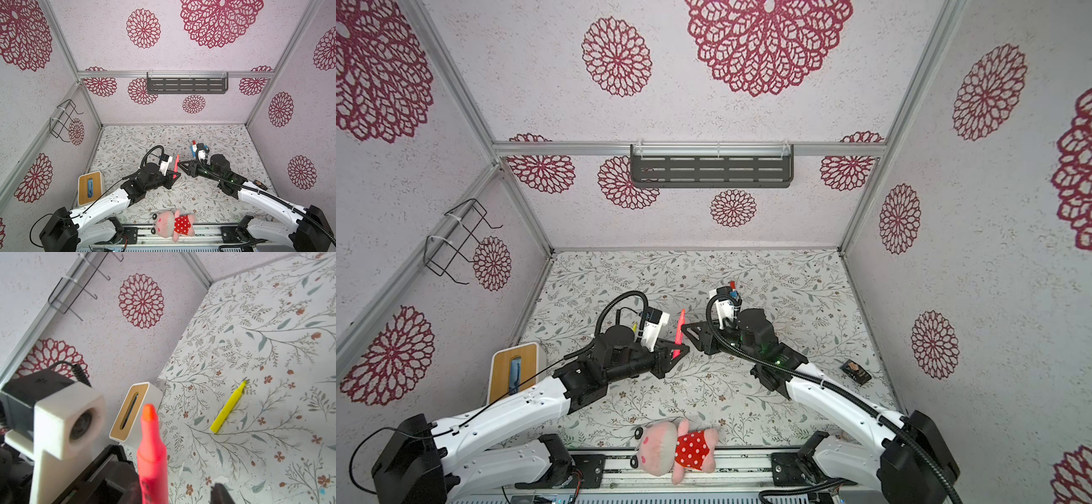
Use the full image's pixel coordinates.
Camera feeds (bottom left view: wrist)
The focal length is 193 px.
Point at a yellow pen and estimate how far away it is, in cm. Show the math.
Location: (228, 408)
Edge pixels: (212, 432), (246, 380)
Span in the image = √((246 - 212)² + (432 - 380)²) = 62 px
Real span ≈ 12.0 cm
Distance = focal length × real span / span in the image = 193 × 12.0 / 62 = 37.4 cm
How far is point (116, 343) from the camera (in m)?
0.67
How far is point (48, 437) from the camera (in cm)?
10.0
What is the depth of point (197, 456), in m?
0.40
